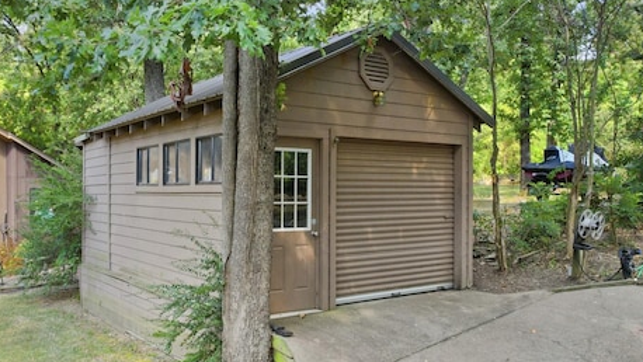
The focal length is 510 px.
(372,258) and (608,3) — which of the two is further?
(608,3)

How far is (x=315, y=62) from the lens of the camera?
5323 millimetres

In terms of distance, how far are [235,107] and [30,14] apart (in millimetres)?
1996

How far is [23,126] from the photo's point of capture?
18.6m

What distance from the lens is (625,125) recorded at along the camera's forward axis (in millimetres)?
9592

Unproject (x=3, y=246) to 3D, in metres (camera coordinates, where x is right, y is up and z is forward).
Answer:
(-7.86, -1.62, 12.09)

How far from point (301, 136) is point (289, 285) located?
1.60 m

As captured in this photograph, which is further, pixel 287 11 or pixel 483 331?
pixel 483 331

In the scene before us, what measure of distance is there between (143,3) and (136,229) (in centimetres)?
485

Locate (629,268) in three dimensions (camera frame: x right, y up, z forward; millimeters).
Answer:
(3851, -1095, 6769)

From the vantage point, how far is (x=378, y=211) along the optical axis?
639 cm

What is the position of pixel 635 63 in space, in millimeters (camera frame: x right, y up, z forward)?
(5951, 2244, 10151)

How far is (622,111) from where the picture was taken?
31.3 ft

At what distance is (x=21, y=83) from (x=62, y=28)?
2.47 ft

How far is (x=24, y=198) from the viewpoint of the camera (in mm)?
12414

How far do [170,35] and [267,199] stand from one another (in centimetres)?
182

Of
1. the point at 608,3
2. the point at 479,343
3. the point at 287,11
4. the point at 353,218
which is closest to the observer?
the point at 287,11

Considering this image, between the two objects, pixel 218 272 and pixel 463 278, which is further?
pixel 463 278

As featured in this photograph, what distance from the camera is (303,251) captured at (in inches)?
221

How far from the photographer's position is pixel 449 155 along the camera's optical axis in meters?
7.11

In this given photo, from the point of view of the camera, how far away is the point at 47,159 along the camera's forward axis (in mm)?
12653

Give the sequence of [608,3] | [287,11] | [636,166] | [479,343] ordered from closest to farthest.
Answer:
1. [287,11]
2. [479,343]
3. [608,3]
4. [636,166]

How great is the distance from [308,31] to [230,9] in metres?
0.92
